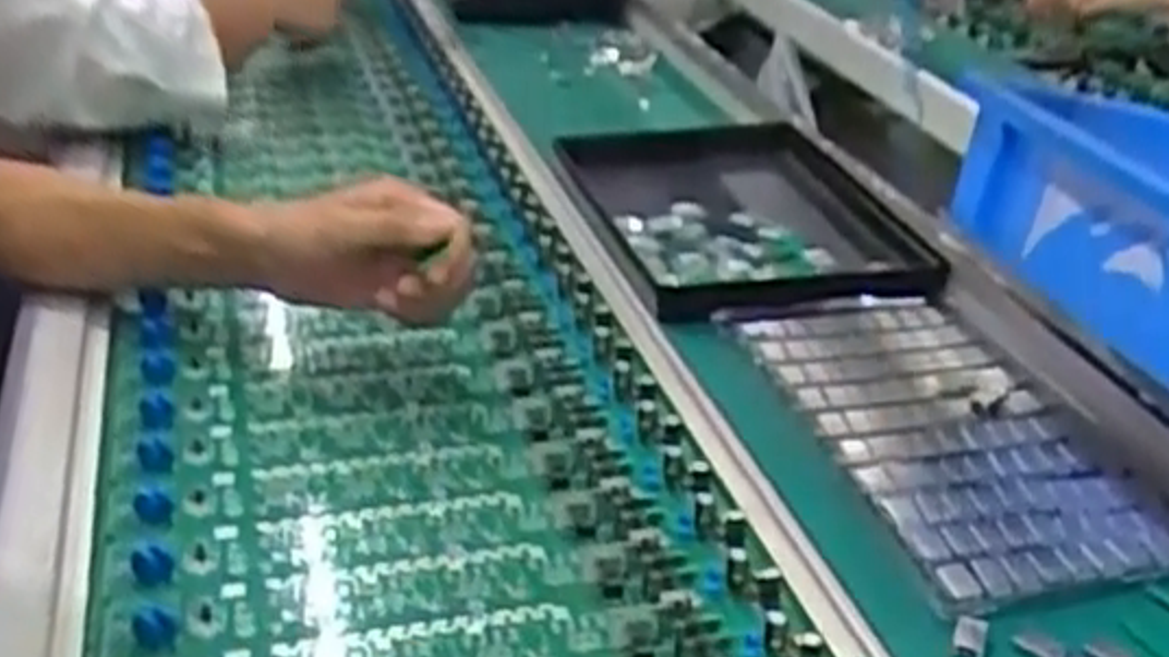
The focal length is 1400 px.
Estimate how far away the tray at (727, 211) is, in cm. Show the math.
Edge pixels: (556, 142), (945, 283)
Actual span ≈ 29.5 cm
Apparent span = √((945 − 556)² + (283 − 142)²) = 414 px
Depth = focal length × actual span / apparent span = 1400 × 29.5 / 414 = 99.8 cm
